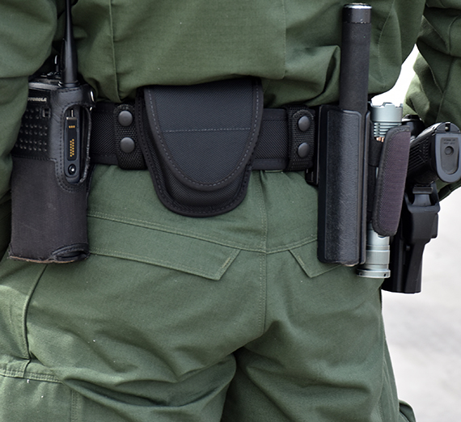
Estimate how far from the lens the handcuff pouch @ <200, 142> is. -> 92.0 centimeters
Not the pixel distance, the real one: how far is the handcuff pouch @ <200, 142> from the black webbing strap @ <269, 150>? -> 7.2 centimeters
How far does the camera sit from the black baton handle @ <355, 57>? -> 94.8 centimeters
From the camera, how far is the black webbing strap @ <269, 150>? -> 95.3 centimeters
